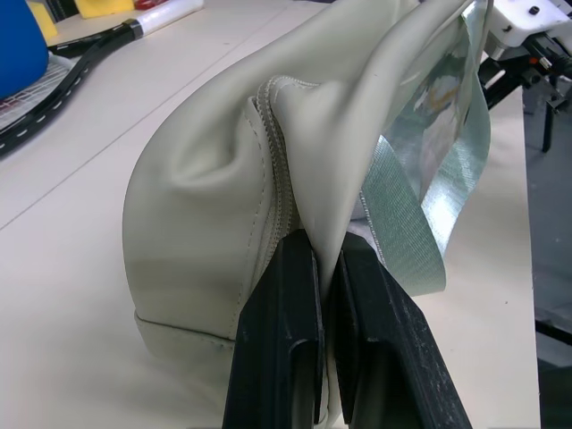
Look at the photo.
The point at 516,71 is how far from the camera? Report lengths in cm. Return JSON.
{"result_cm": 25}
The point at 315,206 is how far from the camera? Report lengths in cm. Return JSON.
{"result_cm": 8}
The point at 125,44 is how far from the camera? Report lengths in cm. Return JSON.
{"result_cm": 54}
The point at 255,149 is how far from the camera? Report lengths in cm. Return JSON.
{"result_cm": 10}
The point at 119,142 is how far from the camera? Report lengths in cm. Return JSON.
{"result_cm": 35}
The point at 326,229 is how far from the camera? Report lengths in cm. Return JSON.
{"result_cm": 8}
